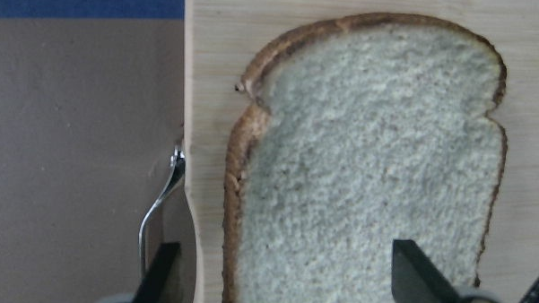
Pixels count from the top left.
How far off are the gripper fingertips from the bread?
A: 7.7cm B: 5.5cm
Answer: B
